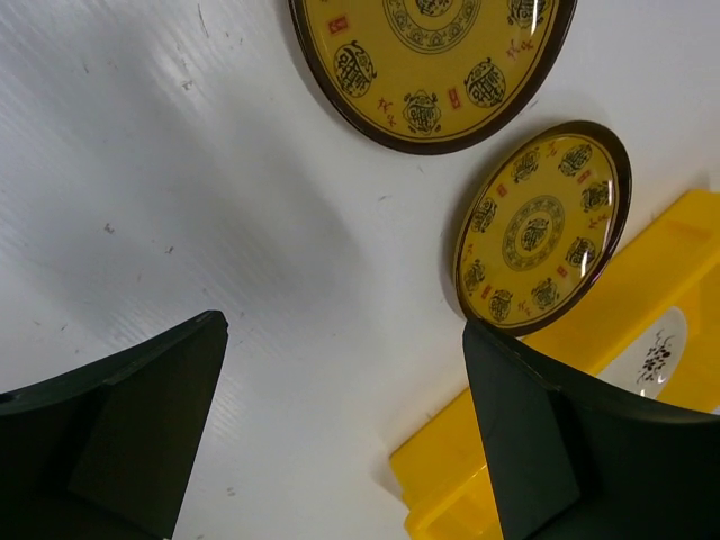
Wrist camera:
1. If I wanted my jaws lined up with the patterned plate seen at (429, 75), how far would I slide sideways? Give it in cm.
The left/right displacement of the patterned plate seen at (429, 75) relative to the tool tip is 3.9 centimeters to the right.
2. Along the gripper's pointing direction, how far is the fingertip plane from the patterned plate seen at (429, 75)? Give it in cm.
Moving straight along its axis, the tool tip reaches the level of the patterned plate seen at (429, 75) after 13.0 centimeters.
